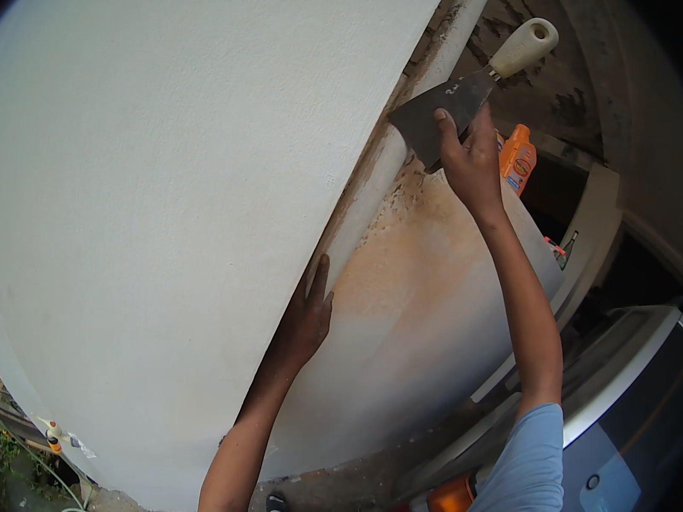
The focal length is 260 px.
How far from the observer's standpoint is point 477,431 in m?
0.846

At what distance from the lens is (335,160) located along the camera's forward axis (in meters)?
0.151

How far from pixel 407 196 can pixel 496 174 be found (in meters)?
0.161

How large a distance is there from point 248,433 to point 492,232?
355 millimetres

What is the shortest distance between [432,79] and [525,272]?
23.4cm

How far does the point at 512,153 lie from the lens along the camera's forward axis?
1.864 feet

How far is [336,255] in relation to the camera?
30.8cm

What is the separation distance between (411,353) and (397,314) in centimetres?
22.3

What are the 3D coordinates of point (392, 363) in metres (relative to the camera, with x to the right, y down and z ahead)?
(0.139, 0.282, 0.649)

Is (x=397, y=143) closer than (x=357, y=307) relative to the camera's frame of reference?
Yes

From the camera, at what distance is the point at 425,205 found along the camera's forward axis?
0.391 metres

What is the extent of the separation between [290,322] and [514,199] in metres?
0.561

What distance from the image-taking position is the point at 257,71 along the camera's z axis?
0.107 m

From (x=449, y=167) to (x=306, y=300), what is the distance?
217 mm

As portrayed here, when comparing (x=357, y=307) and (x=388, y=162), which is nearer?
(x=388, y=162)

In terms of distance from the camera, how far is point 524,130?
559mm

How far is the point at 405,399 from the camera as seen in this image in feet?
3.035

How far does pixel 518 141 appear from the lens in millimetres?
572

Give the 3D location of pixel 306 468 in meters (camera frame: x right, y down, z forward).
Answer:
(-0.160, 1.114, 1.038)

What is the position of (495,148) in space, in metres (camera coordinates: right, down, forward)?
(0.146, -0.101, 0.201)
